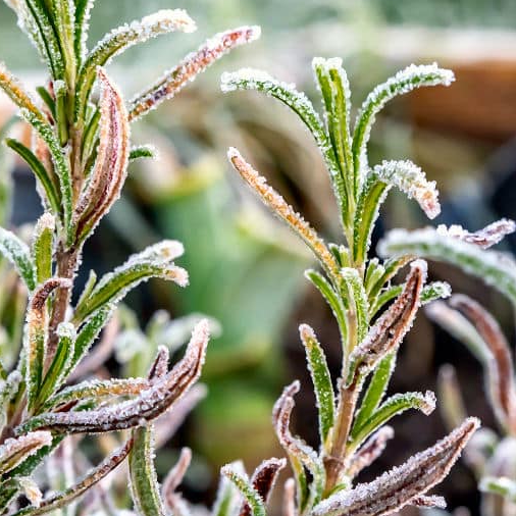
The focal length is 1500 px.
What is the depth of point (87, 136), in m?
0.224
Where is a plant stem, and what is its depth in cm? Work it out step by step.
Position in the image: (341, 434)
Endpoints: (326, 495), (355, 378)
Apparent span = √((355 − 326)² + (495 − 378)²) = 121 px
Physical span ≈ 1.8 cm
Distance from the camera = focal length × physical span / apparent span = 1500 × 1.8 / 121 = 22.3 cm
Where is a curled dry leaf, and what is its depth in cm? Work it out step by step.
Position in the image: (135, 406)
Endpoints: (18, 430), (204, 361)
Apparent span = √((204 − 18)² + (430 − 361)²) = 198 px
Physical span ≈ 2.7 cm
Distance from the camera = focal length × physical span / apparent span = 1500 × 2.7 / 198 = 20.5 cm
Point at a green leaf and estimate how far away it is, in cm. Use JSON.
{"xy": [491, 275], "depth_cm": 22.8}
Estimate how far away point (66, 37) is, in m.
0.217
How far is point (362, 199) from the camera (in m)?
0.219
